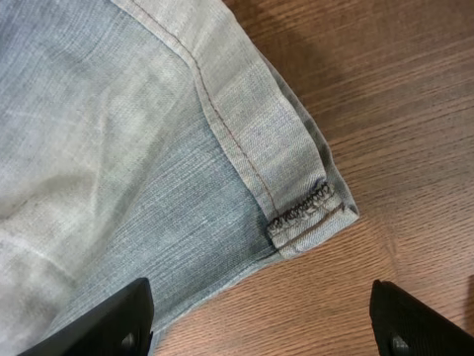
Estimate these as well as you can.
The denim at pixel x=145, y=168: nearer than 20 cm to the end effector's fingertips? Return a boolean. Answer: true
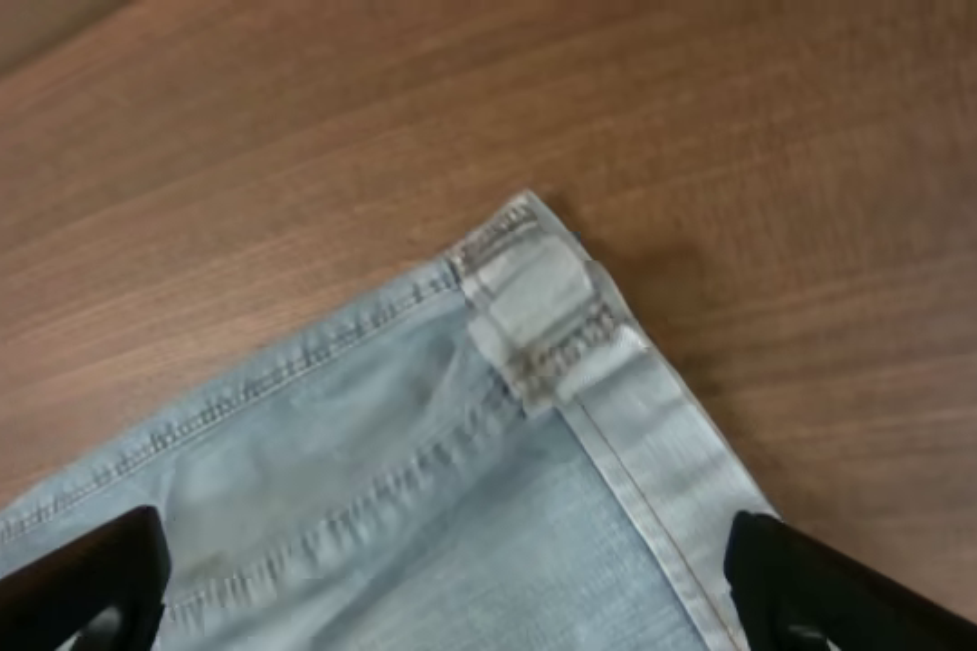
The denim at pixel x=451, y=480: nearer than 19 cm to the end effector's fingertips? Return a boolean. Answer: true
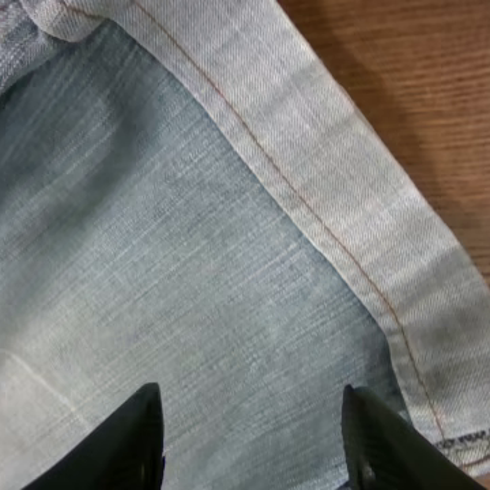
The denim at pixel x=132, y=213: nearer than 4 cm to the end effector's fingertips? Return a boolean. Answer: false
